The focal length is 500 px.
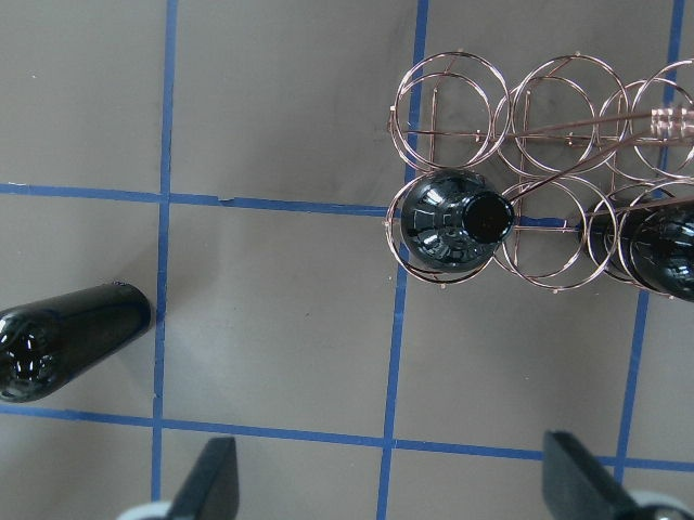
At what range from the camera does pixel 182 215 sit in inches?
19.88

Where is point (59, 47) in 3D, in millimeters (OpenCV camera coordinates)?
(-291, -208, 492)

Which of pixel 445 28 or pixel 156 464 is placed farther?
pixel 156 464

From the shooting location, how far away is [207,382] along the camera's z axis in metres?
0.52

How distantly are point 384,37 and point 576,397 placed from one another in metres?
0.40

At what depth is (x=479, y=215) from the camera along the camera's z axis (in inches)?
9.44

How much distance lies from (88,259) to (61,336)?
0.545ft

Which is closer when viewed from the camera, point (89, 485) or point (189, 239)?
point (189, 239)

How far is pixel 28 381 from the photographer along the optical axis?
0.35m

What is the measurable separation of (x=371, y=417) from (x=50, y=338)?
0.997 feet

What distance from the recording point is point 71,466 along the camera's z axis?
541 millimetres

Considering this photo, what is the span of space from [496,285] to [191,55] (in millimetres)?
374

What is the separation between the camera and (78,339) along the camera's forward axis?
38.9 centimetres

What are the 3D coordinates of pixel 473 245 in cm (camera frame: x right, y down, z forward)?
(5.9, -0.6, 24.7)

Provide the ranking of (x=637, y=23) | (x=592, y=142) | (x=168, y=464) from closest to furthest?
(x=592, y=142) → (x=637, y=23) → (x=168, y=464)

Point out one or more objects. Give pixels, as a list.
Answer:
- basket (478, 133)

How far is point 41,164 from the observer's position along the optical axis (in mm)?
506

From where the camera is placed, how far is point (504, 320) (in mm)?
499
